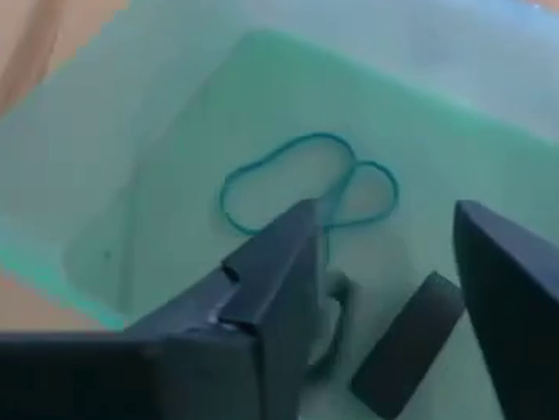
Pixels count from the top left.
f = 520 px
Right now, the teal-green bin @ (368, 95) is 16.7 cm from the gripper tips.
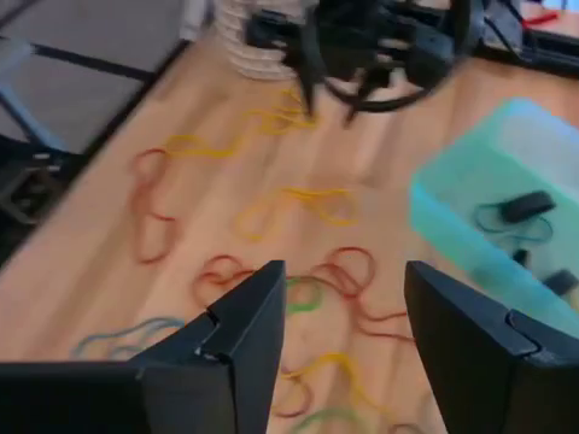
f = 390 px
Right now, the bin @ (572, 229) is 39.2 cm from the gripper tips.
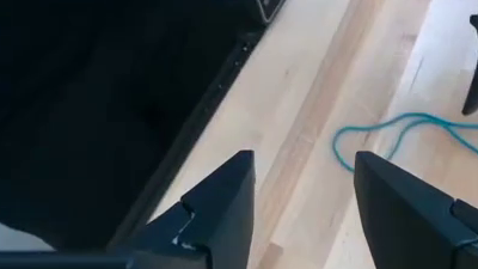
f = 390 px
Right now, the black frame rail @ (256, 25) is 29.4 cm from the gripper tips.
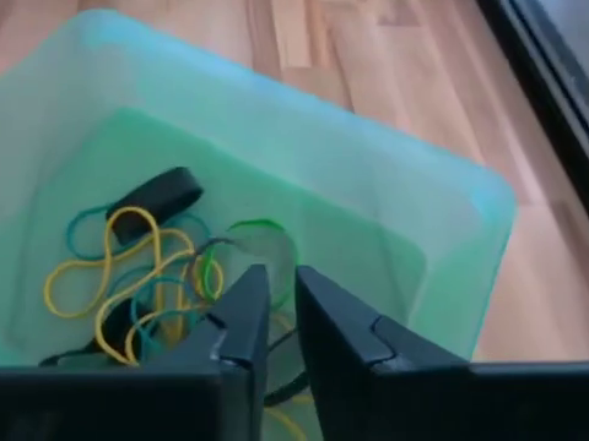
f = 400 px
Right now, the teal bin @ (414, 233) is 16.0 cm from the gripper tips.
